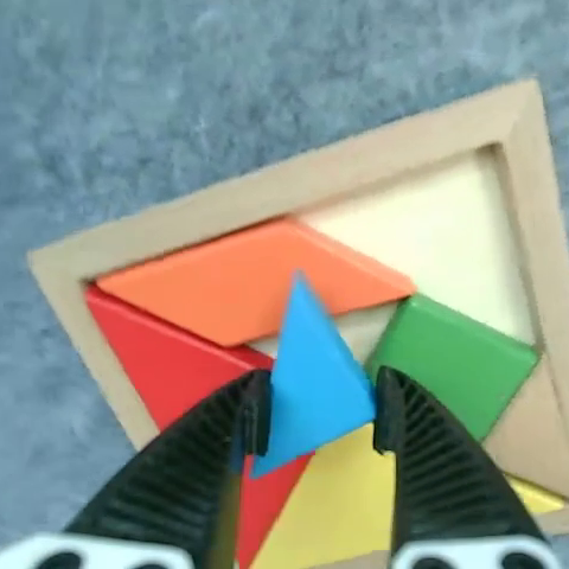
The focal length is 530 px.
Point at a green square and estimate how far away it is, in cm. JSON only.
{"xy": [458, 355], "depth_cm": 13.5}
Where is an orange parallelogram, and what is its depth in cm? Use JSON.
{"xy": [232, 279], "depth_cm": 12.9}
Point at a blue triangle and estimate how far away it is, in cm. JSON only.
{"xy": [313, 363], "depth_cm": 11.9}
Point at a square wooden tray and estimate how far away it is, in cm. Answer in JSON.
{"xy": [281, 191], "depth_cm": 12.3}
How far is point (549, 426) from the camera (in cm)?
14.3
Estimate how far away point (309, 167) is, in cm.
12.0
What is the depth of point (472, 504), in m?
0.09
